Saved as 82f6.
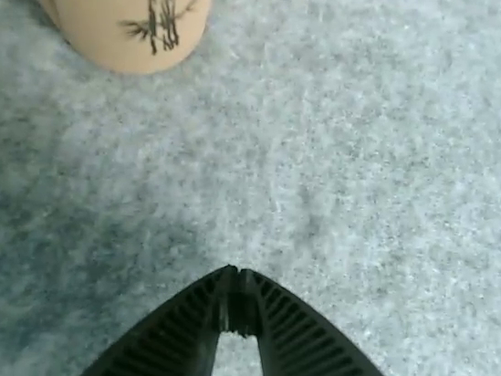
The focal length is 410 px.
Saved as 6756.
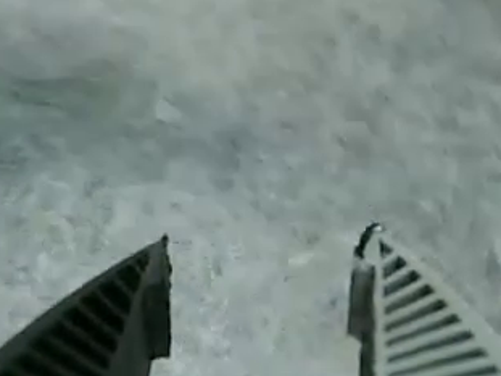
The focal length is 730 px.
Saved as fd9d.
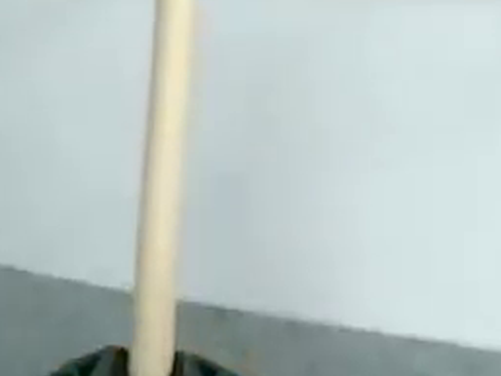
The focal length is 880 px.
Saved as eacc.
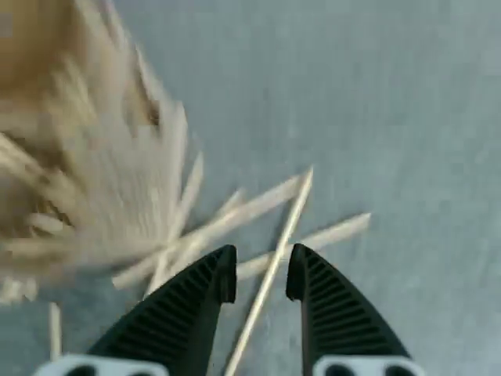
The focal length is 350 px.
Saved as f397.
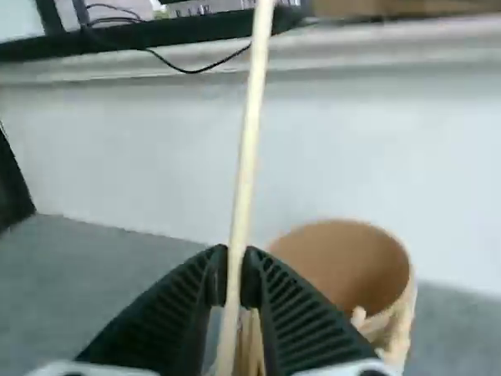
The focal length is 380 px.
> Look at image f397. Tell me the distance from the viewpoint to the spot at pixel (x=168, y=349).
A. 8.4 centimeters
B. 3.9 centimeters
A
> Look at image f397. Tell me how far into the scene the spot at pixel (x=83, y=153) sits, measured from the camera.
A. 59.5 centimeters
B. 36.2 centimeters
A
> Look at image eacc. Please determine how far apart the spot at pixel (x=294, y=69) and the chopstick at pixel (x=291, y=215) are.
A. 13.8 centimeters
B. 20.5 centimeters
A
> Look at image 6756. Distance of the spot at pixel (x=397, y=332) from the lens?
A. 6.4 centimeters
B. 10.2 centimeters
B
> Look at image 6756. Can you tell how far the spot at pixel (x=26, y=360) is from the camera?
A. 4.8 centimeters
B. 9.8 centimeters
B
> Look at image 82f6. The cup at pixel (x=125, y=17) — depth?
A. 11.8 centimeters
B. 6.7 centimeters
A
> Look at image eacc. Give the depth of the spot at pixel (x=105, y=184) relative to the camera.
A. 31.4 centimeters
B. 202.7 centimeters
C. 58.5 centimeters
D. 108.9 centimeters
A
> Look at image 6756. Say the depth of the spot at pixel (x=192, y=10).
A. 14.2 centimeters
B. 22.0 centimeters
B
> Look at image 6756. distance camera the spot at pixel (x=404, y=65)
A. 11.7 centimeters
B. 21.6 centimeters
B
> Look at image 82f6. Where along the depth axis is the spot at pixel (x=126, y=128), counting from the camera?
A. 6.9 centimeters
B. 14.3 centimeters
B
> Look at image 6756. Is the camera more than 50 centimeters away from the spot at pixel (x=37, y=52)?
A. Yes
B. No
B
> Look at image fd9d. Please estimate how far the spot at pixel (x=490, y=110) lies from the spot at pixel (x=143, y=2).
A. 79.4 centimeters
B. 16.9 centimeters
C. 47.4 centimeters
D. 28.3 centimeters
B
